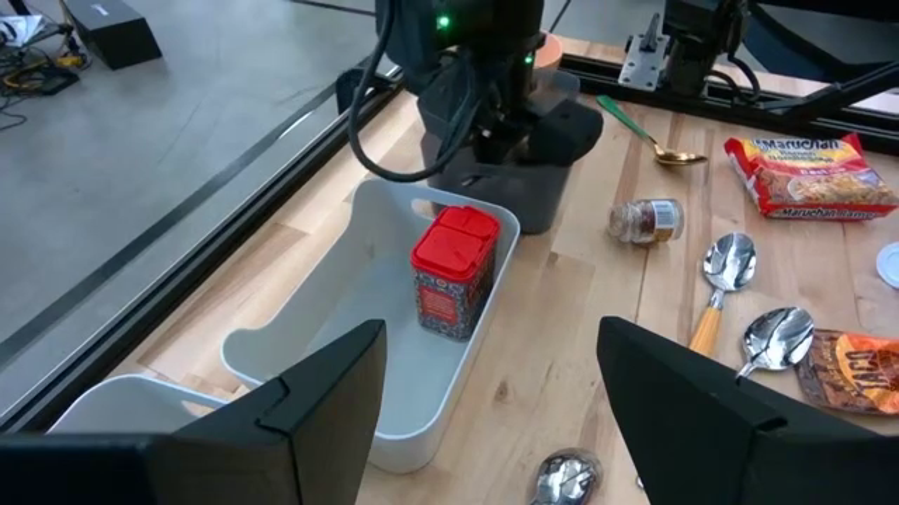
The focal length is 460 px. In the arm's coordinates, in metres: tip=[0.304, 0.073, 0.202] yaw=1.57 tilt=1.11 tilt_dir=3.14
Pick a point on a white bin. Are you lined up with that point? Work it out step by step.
White bin: at (423, 379)
Where the gripper would land if it went straight down: below the image
Error right in the image ≈ -0.031 m
Error up in the image ≈ 0.107 m
Image right, in the arm's axes = (cos(yaw), sin(yaw)) = (cos(1.57), sin(1.57)) = (0.001, 1.000)
Image up, in the arm's axes = (-sin(yaw), cos(yaw)) = (-1.000, 0.001)
Move = error right × image right + error up × image up = -0.031 × (0.001, 1.000) + 0.107 × (-1.000, 0.001) = (-0.107, -0.031) m
Target = tip + move = (0.304, 0.073) + (-0.107, -0.031) = (0.197, 0.042) m
Distance to move = √((-0.107)² + (-0.031)²) = 0.111 m
Lined up (within 0.02 m)? 0.111 ≥ 0.02, so no
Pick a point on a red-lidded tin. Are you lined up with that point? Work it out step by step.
Red-lidded tin: at (453, 274)
Where the gripper would land if it went straight down: below the image
Error right in the image ≈ -0.010 m
Error up in the image ≈ 0.139 m
Image right, in the arm's axes = (cos(yaw), sin(yaw)) = (cos(1.57), sin(1.57)) = (0.001, 1.000)
Image up, in the arm's axes = (-sin(yaw), cos(yaw)) = (-1.000, 0.001)
Move = error right × image right + error up × image up = -0.010 × (0.001, 1.000) + 0.139 × (-1.000, 0.001) = (-0.139, -0.010) m
Target = tip + move = (0.304, 0.073) + (-0.139, -0.010) = (0.165, 0.063) m
Distance to move = √((-0.139)² + (-0.010)²) = 0.139 m
Lined up (within 0.02 m)? 0.139 ≥ 0.02, so no
